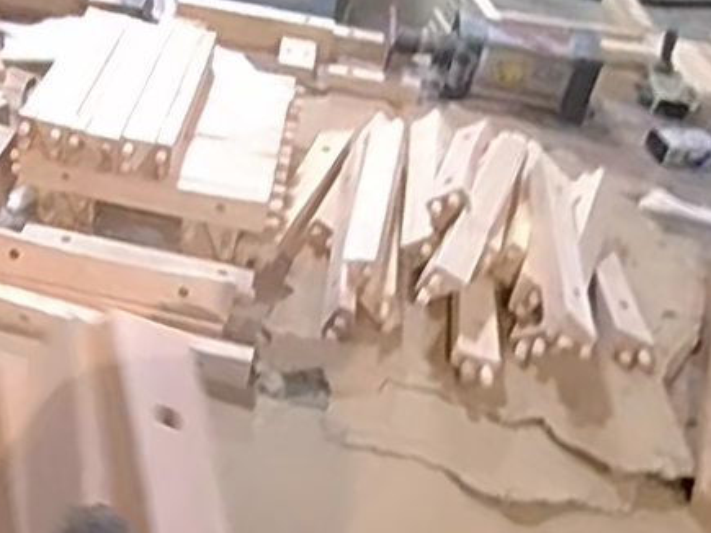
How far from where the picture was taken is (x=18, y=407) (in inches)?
14.77

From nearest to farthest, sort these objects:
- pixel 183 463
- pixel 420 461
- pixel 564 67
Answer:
pixel 183 463, pixel 420 461, pixel 564 67

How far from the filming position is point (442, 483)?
0.822 meters

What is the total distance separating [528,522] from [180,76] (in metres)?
0.563

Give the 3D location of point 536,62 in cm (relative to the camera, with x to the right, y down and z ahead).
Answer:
(22.6, -26.3, 131.1)

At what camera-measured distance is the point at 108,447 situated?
34.4 centimetres

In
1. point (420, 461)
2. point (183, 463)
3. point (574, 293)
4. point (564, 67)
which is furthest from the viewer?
point (564, 67)

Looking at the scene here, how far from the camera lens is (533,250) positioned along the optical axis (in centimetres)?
98.0

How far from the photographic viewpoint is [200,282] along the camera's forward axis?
880 mm

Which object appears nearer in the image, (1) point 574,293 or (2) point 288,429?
(2) point 288,429

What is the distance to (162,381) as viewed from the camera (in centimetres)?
37.0

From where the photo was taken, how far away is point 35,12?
4.273 feet

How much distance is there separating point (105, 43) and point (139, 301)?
36.2cm

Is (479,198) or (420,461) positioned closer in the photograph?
(420,461)

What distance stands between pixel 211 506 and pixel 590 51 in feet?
3.532

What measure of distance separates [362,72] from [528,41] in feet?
0.707

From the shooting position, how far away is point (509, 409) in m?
0.907

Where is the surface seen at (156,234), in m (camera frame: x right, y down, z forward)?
(-0.210, -0.033, 1.012)

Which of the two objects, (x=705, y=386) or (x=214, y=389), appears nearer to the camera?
(x=214, y=389)

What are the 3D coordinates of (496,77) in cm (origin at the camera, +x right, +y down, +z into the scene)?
(17.7, -24.8, 132.1)

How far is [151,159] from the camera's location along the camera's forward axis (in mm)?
925

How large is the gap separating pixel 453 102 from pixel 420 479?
64.8 cm

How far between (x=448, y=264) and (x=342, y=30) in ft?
1.834
